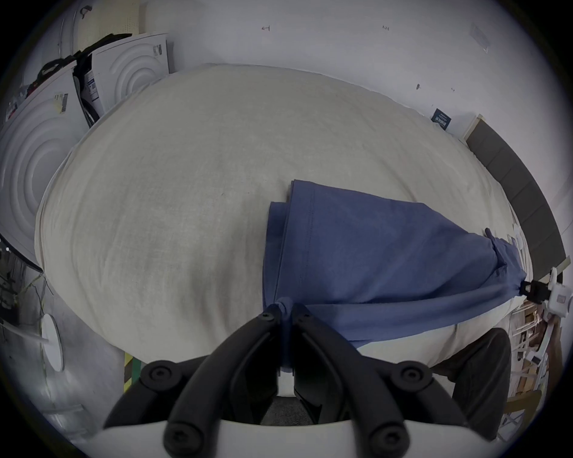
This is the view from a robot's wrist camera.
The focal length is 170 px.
Under 100 millimetres from the camera, pixel (256, 154)? (yes/no)
no

For this image, determine the depth of pixel (206, 293).
122 millimetres

How much distance lies between pixel (256, 154) and pixel (270, 228), point to point?
110 millimetres

Where along the depth axis is pixel (199, 124), counting from the camera?
232 millimetres

How much distance lies between pixel (227, 252) and pixel (199, 124), point to point?
238 millimetres

